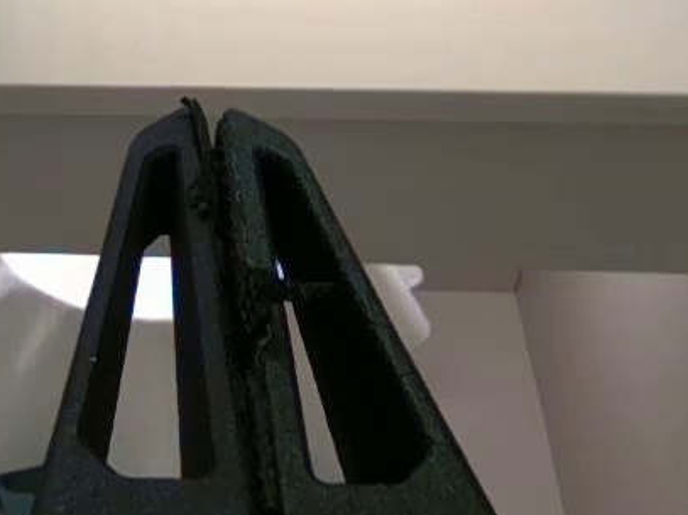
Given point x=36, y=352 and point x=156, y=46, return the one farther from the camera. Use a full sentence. In terms of distance to the camera, between point x=36, y=352 and point x=156, y=46 the larger belongs to point x=36, y=352.
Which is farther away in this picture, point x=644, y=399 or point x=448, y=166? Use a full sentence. From the camera's viewpoint, the farther of point x=644, y=399 and point x=448, y=166 is point x=644, y=399.
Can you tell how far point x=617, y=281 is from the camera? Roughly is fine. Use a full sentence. The distance from the camera to point x=617, y=281 is 796mm.
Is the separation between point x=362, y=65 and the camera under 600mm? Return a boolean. true
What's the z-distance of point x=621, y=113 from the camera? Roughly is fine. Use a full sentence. Seen from the camera, point x=621, y=113 lies at a depth of 440mm.
